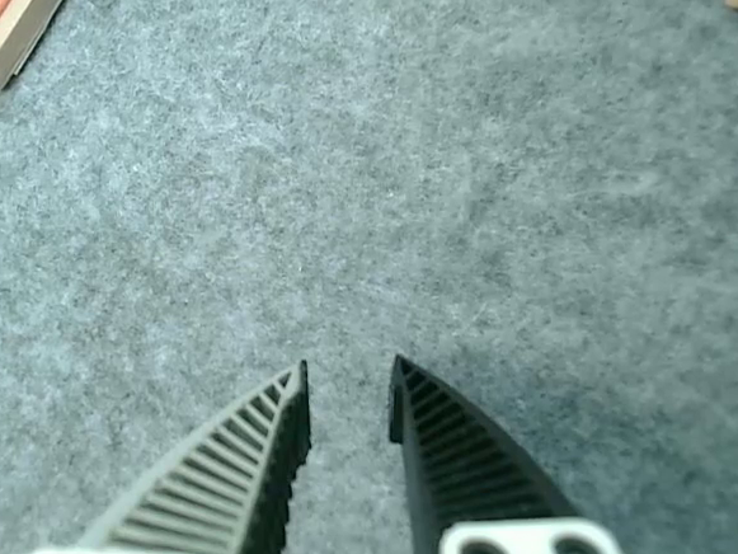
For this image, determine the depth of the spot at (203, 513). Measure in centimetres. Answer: It's roughly 8 cm from the lens.
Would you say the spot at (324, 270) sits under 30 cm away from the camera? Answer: yes
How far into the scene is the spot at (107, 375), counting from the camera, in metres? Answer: Its depth is about 0.18 m.
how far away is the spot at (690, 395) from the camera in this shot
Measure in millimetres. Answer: 131 mm or so.
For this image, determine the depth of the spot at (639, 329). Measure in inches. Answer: Maybe 5 in.
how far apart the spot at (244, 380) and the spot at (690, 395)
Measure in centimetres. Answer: ~11 cm
